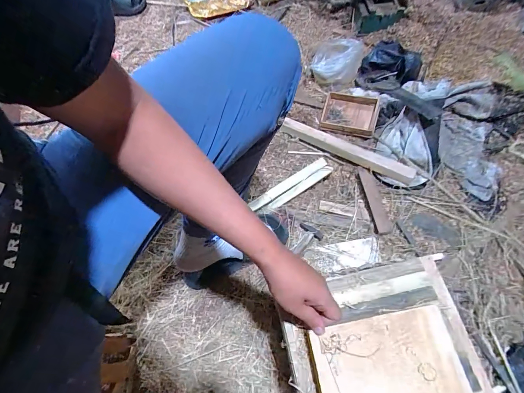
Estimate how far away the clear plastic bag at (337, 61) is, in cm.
95.4
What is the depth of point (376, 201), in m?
0.774
